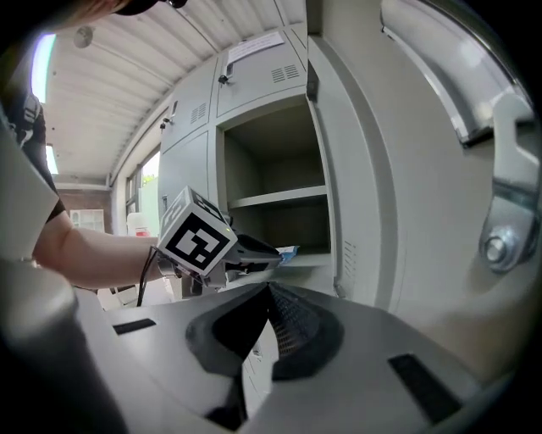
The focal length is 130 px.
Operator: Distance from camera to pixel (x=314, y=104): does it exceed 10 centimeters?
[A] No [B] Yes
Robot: [B]
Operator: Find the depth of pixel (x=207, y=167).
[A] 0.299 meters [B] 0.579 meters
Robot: [A]
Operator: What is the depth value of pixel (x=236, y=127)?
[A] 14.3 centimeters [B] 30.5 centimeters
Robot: [B]
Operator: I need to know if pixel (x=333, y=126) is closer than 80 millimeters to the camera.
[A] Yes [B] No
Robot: [B]
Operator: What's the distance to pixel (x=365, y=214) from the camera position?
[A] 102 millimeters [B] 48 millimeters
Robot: [A]
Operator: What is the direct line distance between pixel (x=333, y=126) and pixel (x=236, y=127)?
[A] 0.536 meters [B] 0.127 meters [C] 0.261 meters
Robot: [C]
